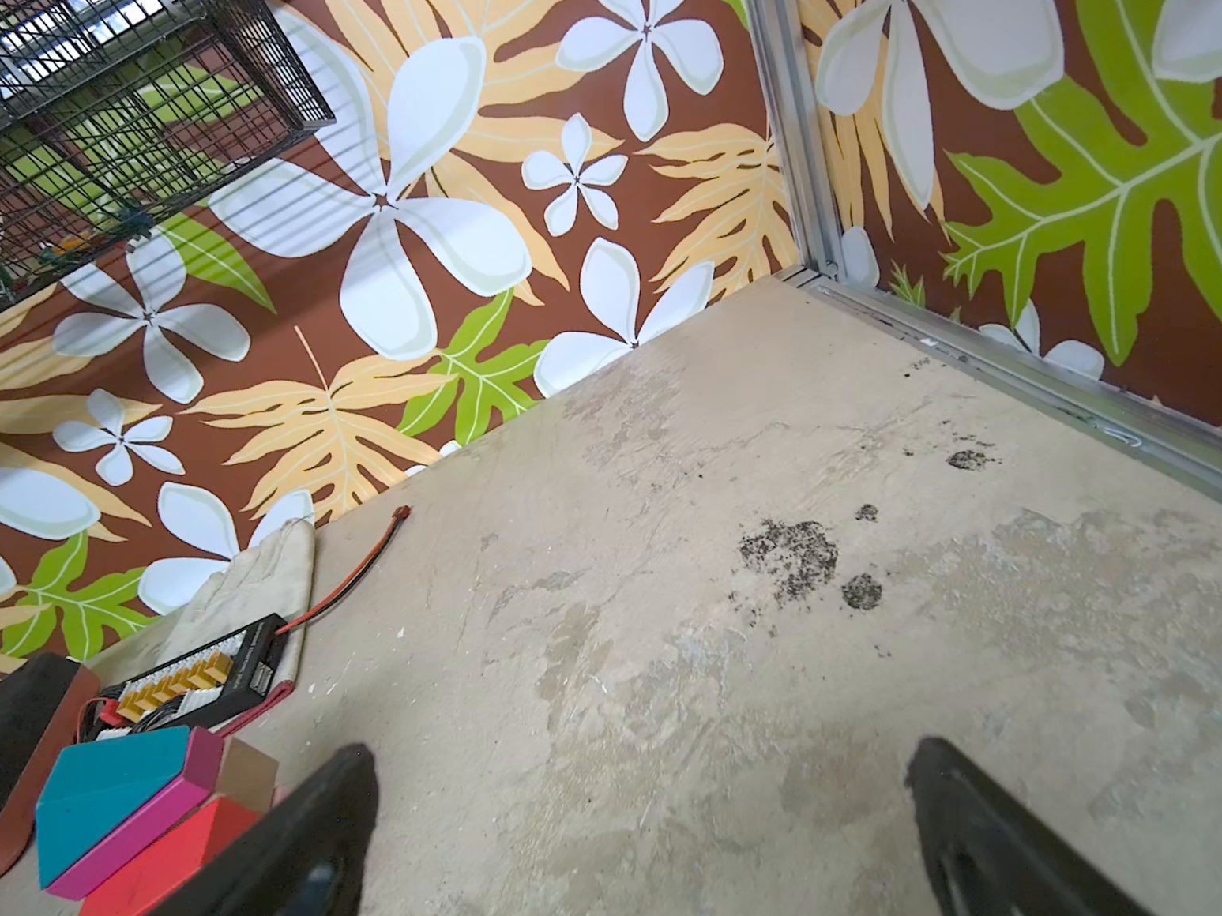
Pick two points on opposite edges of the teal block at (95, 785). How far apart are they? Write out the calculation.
Real size ~ 3.8 cm
Edges: (65, 749), (124, 819)
Size in the image = sqrt((124 - 65)**2 + (819 - 749)**2) = 92 px
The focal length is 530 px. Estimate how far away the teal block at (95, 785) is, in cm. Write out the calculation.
Distance = focal length * real size / size in the image = 530 * 3.8 / 92 = 21.9 cm
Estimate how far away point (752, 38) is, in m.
0.488
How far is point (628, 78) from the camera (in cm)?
48.2
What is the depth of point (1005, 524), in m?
0.250
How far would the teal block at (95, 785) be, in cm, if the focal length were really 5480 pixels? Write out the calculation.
Distance = focal length * real size / size in the image = 5480 * 3.8 / 92 = 226.3 cm
